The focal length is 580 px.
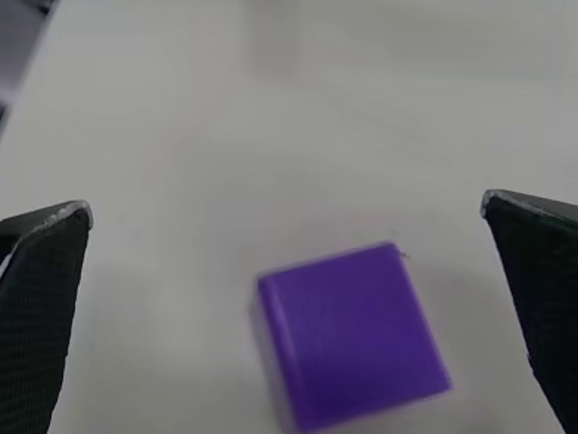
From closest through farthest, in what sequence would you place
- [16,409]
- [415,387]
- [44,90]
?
[16,409] → [415,387] → [44,90]

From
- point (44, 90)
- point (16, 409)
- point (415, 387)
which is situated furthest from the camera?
point (44, 90)

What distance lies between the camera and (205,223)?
0.129 meters

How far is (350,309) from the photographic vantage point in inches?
4.34

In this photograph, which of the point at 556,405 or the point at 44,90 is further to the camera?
the point at 44,90

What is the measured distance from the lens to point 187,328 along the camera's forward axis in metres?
0.117

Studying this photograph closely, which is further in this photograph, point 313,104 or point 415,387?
point 313,104

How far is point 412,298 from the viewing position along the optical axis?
0.362ft

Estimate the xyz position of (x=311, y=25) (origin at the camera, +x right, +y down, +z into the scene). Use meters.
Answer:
(0.006, -0.053, 0.158)

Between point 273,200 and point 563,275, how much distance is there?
6.6cm

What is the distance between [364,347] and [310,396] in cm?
1.3

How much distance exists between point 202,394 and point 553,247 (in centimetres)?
6.7

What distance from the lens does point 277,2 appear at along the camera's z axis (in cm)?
16.0

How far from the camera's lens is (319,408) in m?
0.103

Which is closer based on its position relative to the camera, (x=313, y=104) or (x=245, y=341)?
(x=245, y=341)

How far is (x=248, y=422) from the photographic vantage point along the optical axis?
110mm

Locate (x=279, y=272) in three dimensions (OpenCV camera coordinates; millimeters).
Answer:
(-2, 11, 114)

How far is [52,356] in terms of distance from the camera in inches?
3.14

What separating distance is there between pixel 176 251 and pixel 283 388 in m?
0.036

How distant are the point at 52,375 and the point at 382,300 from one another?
5.9 cm

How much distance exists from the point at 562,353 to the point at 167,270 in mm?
74

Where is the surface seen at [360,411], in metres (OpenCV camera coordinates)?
(0.012, 0.033, 0.103)

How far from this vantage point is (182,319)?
11.7 cm
